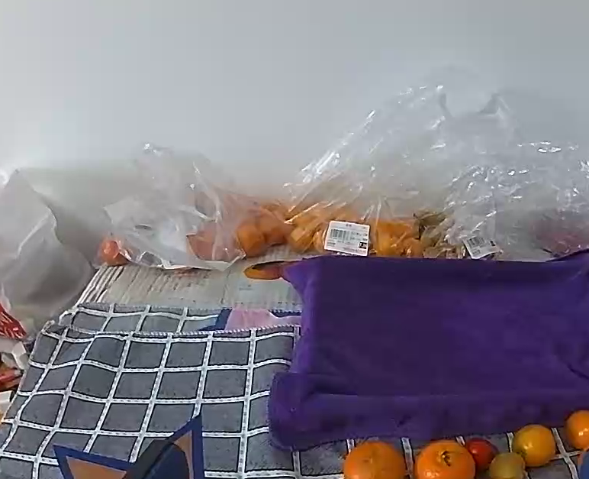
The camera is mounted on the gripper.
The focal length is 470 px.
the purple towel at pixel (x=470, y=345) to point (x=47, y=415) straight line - 15.6 in
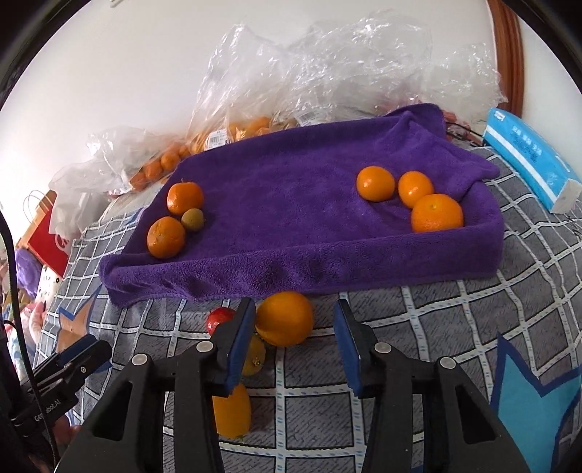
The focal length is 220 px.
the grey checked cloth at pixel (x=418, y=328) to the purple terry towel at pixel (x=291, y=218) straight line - 5.3 in
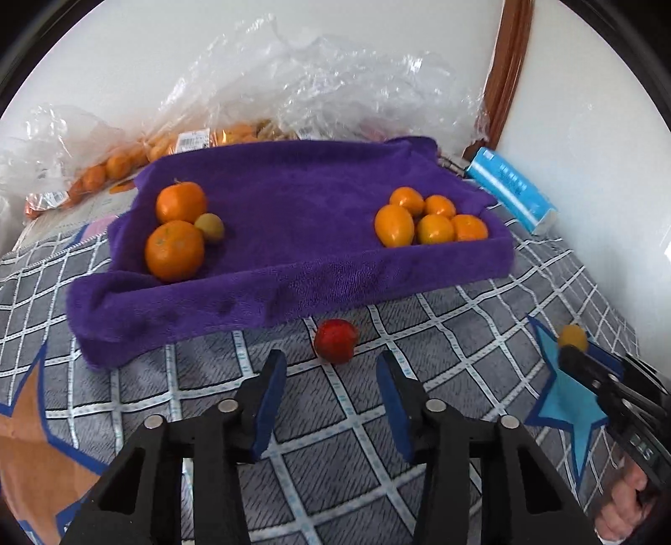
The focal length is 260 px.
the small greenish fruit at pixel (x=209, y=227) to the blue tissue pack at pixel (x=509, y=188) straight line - 15.6 in
